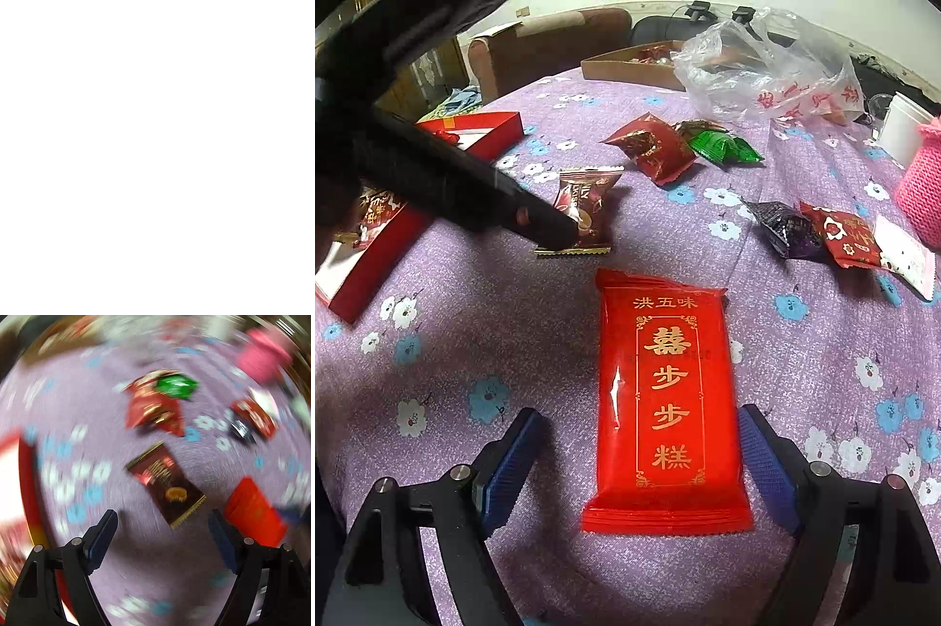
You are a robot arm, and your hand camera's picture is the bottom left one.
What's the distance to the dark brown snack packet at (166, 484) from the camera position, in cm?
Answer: around 13.1cm
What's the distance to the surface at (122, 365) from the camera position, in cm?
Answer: around 17.8cm
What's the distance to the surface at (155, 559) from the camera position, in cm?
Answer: around 11.7cm
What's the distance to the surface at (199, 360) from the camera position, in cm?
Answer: around 19.5cm
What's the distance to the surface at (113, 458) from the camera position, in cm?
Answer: around 13.9cm
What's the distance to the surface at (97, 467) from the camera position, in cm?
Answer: around 13.5cm
